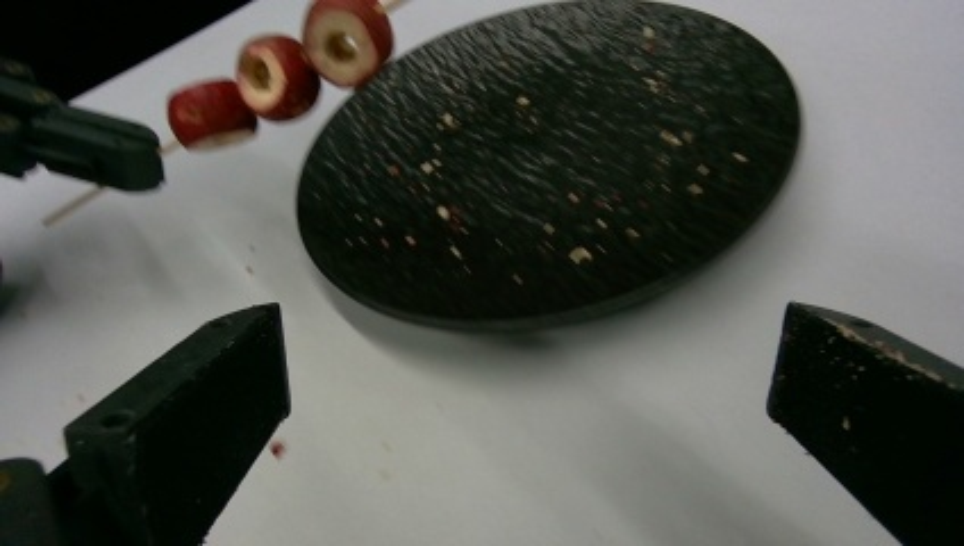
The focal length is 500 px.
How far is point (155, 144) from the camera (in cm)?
19.5
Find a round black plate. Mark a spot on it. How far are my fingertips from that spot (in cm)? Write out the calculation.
Where the fingertips would meet: pixel (520, 301), depth ≈ 11.2 cm
Round black plate: pixel (553, 158), depth ≈ 21.3 cm
Ahead = object depth - fingertip depth = 21.3 - 11.2 = 10.1 cm
Right of the fingertips ≈ 2.2 cm
Down from the fingertips ≈ -5.6 cm
Distance = √(ahead² + right² + down²) = √(10.1² + 2.2² + (-5.6)²) = 11.8 cm
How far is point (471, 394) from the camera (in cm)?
16.6
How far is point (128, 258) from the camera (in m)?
0.267
